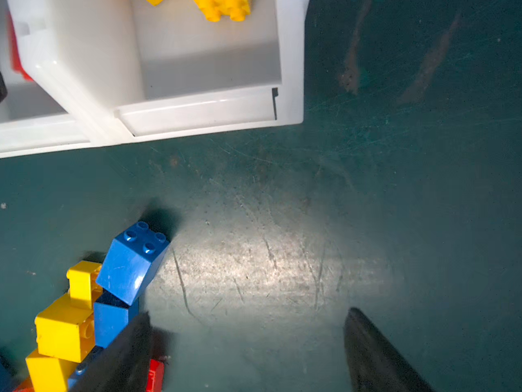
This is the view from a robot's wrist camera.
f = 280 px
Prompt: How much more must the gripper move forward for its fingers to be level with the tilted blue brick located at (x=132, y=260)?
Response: 8.7 centimeters

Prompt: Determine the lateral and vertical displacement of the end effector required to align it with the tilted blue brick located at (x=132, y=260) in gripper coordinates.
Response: Left: 7.5 centimeters, then down: 5.3 centimeters

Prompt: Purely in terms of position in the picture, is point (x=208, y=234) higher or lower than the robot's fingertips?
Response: Higher

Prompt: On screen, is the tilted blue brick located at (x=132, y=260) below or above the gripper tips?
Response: Above

